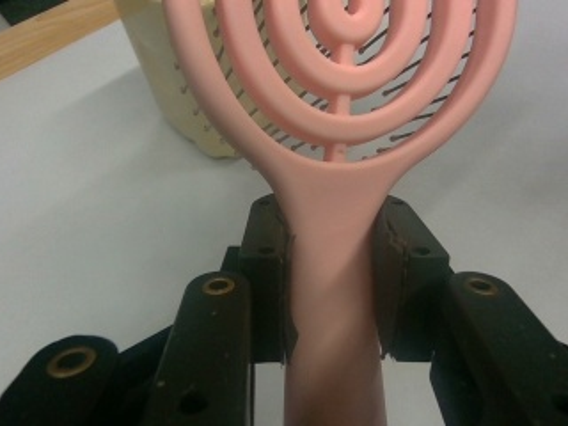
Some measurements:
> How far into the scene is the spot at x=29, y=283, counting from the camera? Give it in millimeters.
220 mm from the camera.
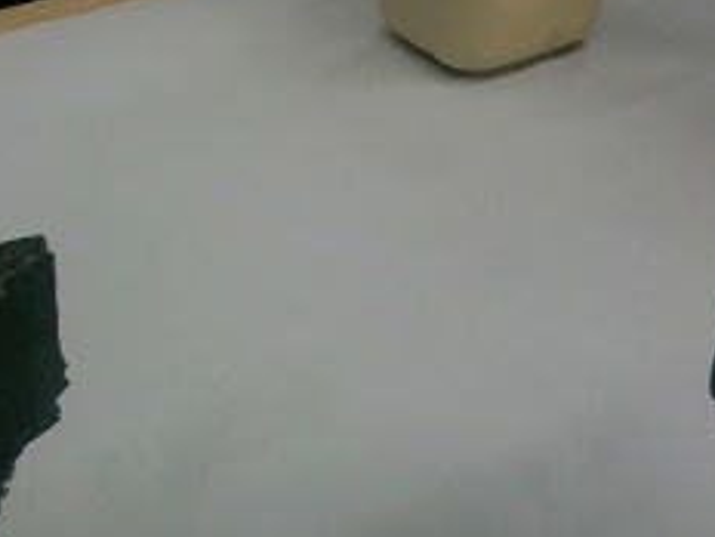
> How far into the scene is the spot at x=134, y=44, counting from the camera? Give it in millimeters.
338 mm from the camera.
